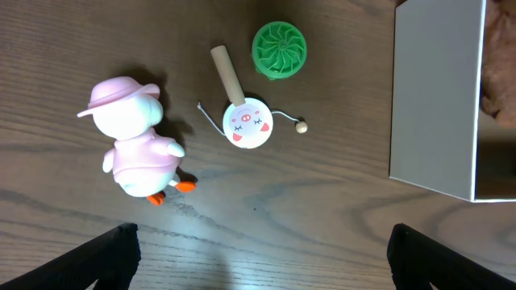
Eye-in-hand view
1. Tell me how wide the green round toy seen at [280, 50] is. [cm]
Somewhere near 5.1 cm.
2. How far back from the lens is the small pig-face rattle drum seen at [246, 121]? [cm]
It's about 25.7 cm away.
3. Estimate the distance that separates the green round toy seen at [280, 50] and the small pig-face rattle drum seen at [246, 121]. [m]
Looks like 0.073 m.
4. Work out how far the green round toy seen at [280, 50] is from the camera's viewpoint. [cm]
About 23.8 cm from the camera.
